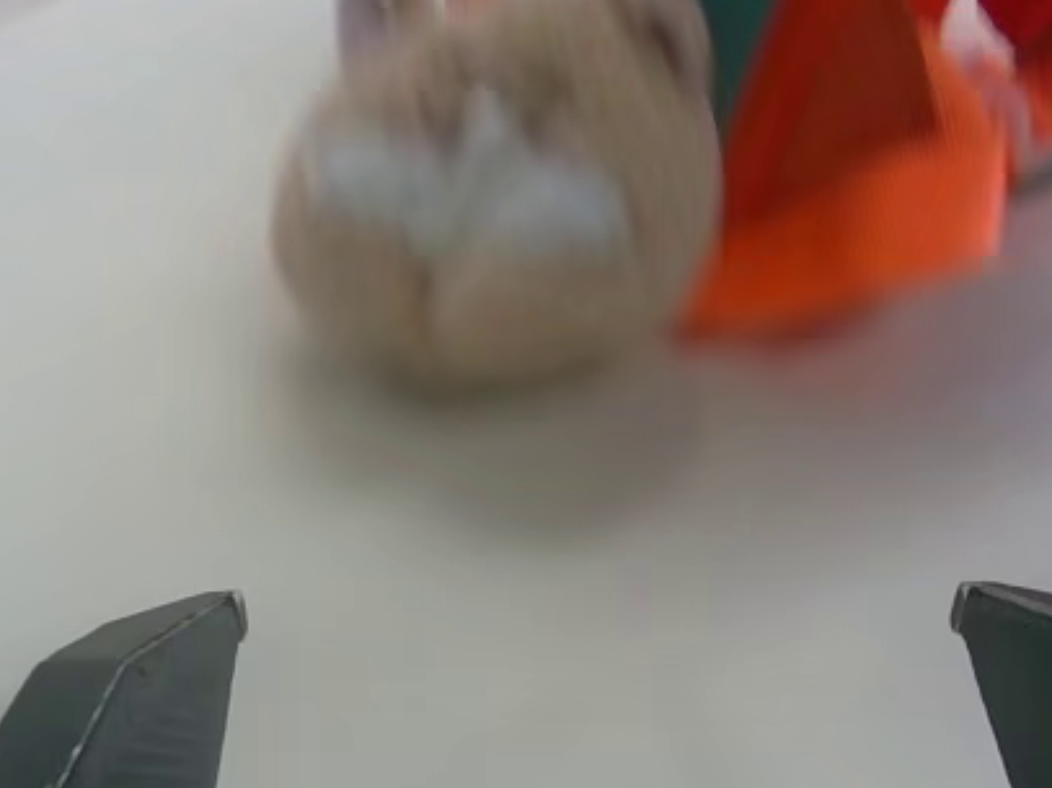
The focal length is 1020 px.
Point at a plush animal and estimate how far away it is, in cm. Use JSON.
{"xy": [500, 202], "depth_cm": 16.8}
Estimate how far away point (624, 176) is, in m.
0.17
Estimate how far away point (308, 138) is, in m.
0.18
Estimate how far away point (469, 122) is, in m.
0.17
